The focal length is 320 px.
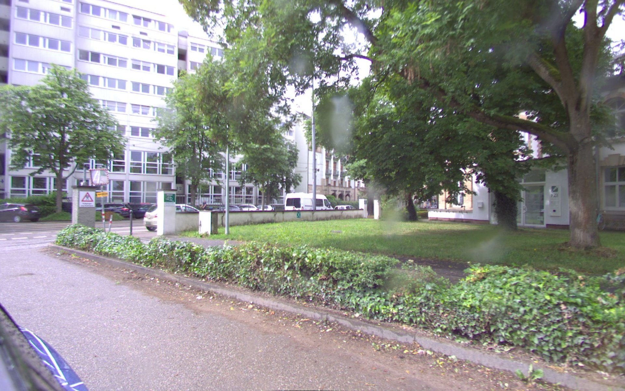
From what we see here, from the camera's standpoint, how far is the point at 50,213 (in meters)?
30.6

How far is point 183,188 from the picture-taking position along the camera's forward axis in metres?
48.0

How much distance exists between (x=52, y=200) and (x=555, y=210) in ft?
133

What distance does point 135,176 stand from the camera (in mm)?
41043

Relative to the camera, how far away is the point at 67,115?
25.0 m

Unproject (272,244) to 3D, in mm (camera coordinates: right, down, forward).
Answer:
(-1079, 1485, 9986)

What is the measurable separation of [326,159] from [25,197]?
50476mm

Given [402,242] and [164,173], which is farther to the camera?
[164,173]

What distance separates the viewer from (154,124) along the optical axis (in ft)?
138

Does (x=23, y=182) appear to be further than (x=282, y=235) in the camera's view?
Yes

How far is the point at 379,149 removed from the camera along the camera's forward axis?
493 inches

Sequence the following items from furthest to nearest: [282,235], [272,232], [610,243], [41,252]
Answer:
[272,232] → [282,235] → [41,252] → [610,243]

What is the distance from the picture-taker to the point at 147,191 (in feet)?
137

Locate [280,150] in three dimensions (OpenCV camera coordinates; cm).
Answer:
(-208, -323, 2439)

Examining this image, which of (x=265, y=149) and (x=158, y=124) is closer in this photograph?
(x=265, y=149)

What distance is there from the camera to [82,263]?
23.9ft

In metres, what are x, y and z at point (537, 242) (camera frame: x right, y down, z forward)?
(5.67, 1.16, 7.99)

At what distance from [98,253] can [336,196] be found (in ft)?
211

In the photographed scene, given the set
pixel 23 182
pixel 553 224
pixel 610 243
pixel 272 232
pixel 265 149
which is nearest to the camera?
pixel 610 243

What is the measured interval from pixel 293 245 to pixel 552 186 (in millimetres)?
15731

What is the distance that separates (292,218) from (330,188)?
4938 cm

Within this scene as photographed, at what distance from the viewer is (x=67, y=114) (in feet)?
87.0

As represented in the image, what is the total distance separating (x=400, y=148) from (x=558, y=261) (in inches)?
254
